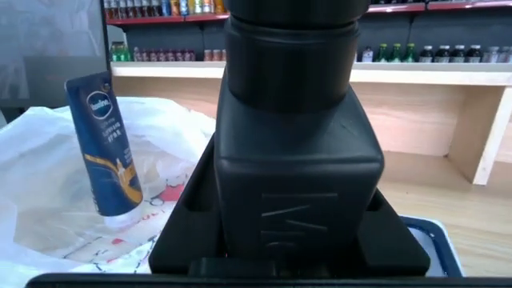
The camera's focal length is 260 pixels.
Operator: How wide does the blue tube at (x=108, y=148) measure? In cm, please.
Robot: 6.0 centimetres
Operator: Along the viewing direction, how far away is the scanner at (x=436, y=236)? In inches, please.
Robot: 9.1 inches
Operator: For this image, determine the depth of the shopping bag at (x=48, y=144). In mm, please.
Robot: 353 millimetres
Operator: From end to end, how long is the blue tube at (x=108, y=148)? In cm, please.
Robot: 17.1 centimetres
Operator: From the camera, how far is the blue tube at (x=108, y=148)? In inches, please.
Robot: 12.0 inches
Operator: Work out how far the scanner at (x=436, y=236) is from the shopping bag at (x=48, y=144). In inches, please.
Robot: 18.4 inches
